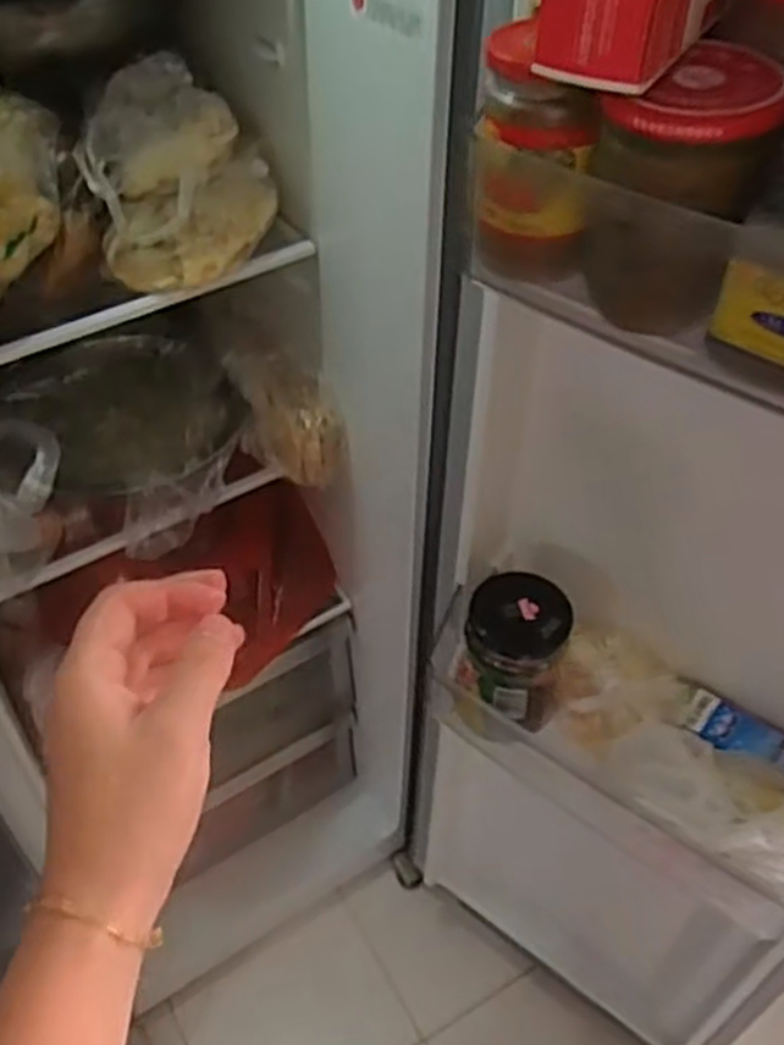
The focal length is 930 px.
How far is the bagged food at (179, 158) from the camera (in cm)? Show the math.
Edges: (165, 50), (165, 294)
True span ≈ 21.1 cm
Span in the image = 294 − 50 = 244 px
Depth = focal length × true span ÷ span in the image = 930 × 21.1 ÷ 244 = 80.4 cm
